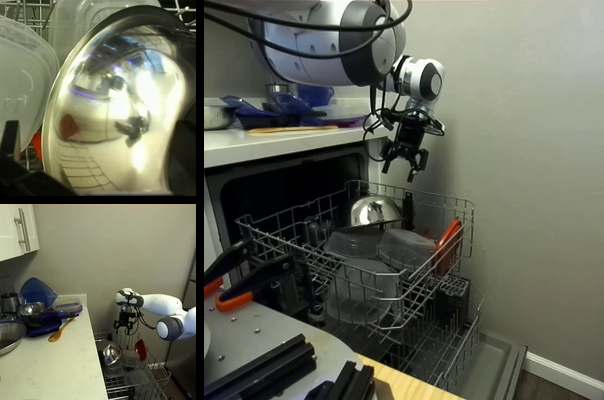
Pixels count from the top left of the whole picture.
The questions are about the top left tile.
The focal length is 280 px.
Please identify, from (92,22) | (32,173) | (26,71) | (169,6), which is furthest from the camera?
(169,6)

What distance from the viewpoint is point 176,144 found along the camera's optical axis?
0.168 metres

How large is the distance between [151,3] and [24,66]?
0.193 meters

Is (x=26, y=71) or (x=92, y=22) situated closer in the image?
(x=26, y=71)

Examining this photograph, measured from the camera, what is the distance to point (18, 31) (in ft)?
1.032

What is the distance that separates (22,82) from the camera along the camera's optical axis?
0.302m

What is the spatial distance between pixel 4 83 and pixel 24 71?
0.084 feet

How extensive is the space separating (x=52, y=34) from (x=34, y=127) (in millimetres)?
130

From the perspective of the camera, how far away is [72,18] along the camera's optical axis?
380mm

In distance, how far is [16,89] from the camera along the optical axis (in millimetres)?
304

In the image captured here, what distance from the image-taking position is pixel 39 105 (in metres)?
0.319

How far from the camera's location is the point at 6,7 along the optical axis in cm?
37.8

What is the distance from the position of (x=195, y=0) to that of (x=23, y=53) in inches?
13.68

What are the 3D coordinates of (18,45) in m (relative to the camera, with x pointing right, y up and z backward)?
(-0.083, 0.055, -0.290)

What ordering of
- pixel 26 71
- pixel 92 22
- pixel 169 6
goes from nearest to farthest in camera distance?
pixel 26 71 < pixel 92 22 < pixel 169 6

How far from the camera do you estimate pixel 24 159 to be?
39.7 cm

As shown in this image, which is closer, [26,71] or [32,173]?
[32,173]

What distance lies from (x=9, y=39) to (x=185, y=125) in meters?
0.201

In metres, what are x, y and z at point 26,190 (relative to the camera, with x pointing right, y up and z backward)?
(-0.022, -0.029, -0.086)

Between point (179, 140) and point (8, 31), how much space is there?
0.219m

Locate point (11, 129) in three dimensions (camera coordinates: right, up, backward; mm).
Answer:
(-44, -16, -138)

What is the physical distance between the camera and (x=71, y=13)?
1.246ft
